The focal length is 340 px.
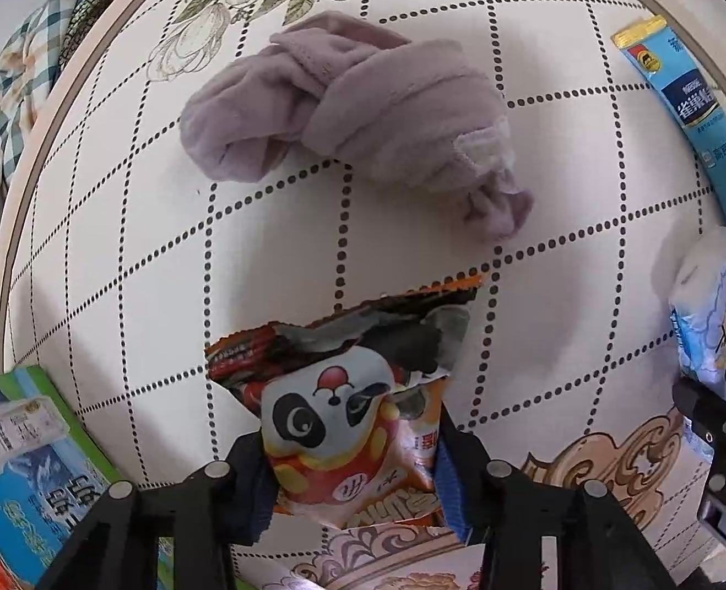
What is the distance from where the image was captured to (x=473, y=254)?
0.350 ft

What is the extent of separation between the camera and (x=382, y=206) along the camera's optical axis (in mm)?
109

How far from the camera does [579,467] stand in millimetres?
109

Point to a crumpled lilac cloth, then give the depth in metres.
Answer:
[353, 107], 0.079 metres

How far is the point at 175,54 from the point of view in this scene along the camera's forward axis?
112 millimetres

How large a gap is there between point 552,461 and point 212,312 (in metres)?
0.149

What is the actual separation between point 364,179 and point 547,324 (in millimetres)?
80

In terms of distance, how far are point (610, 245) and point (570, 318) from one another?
0.032 metres

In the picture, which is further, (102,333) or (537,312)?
(102,333)

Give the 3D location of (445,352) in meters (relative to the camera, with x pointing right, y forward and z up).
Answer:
(0.019, 0.075, -0.013)

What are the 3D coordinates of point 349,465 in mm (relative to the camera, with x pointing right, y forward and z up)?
(-3, 77, -43)

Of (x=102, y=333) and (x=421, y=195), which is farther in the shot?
(x=102, y=333)

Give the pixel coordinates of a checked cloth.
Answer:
[6,107]

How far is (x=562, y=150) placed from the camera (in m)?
0.097

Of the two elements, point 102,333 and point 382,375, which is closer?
point 382,375

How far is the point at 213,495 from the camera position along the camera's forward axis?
0.059m

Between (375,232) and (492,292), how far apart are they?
0.144ft

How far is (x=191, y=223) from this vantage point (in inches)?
4.67

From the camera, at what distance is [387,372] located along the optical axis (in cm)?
7.3
